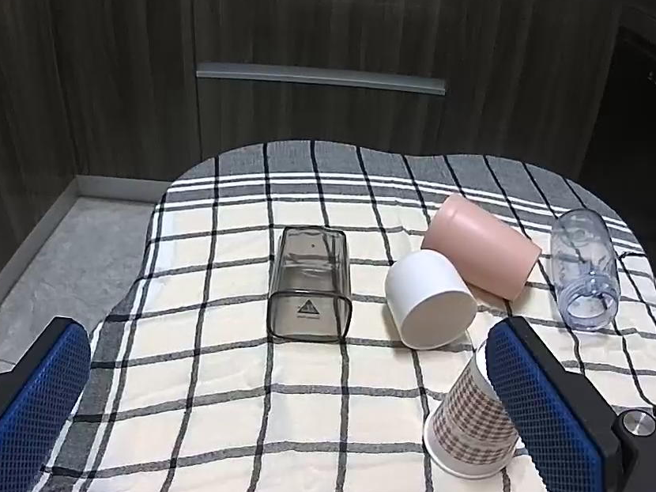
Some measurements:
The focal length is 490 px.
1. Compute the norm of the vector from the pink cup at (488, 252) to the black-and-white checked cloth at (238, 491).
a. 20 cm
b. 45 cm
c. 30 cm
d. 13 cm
c
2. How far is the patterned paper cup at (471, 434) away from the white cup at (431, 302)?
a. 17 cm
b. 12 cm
b
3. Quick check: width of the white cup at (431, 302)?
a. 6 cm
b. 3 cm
a
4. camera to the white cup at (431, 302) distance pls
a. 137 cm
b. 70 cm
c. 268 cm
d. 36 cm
d
